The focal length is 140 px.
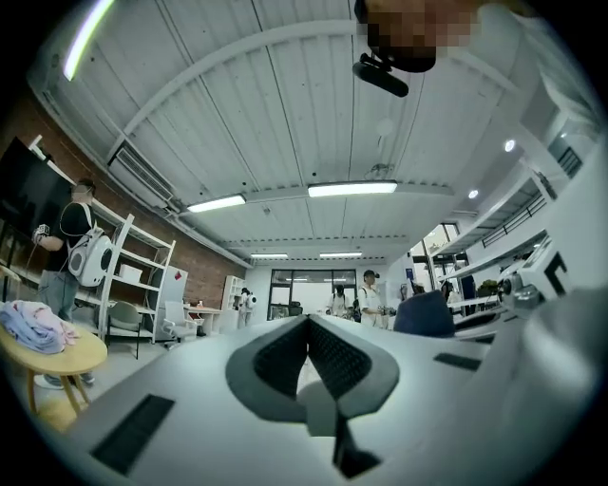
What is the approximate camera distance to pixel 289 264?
5.603 meters

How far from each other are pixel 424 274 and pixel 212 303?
801.7 centimetres

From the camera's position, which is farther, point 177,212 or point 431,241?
point 431,241

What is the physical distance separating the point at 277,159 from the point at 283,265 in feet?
14.292

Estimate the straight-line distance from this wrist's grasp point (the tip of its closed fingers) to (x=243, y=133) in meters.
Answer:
2.047

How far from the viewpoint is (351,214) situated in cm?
288.6

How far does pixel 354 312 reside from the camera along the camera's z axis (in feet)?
7.193

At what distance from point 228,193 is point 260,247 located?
210.7 cm

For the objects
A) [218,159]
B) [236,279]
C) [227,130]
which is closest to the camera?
[227,130]

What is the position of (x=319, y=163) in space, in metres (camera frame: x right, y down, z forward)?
(0.213, -1.117, 1.826)

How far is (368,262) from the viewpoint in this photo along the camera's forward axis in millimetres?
5184

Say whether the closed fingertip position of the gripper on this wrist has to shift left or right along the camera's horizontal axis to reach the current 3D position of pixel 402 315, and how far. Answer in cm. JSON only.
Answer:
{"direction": "right", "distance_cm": 9.6}

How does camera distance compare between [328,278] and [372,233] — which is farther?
[328,278]

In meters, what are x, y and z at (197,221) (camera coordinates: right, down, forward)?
(-2.843, -0.599, 3.266)

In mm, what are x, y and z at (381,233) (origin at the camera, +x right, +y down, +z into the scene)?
(2025, -293, 3491)

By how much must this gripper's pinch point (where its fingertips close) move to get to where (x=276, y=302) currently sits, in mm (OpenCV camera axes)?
(-1035, 2140, 5004)

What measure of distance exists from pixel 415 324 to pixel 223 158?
2419 mm

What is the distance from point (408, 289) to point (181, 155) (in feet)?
22.882

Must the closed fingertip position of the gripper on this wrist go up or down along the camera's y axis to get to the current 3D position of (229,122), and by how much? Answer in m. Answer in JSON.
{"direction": "up", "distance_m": 1.474}

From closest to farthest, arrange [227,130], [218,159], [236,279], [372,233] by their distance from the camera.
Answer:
[227,130]
[218,159]
[372,233]
[236,279]

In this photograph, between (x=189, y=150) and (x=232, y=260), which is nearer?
(x=189, y=150)

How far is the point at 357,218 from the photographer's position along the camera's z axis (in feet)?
9.802

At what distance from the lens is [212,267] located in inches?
159.88

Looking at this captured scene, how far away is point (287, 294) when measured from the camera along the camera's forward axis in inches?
204.01

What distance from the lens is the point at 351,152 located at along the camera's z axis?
1615 mm

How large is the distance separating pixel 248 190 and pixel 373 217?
2.575 meters

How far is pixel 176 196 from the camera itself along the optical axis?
2.286 metres
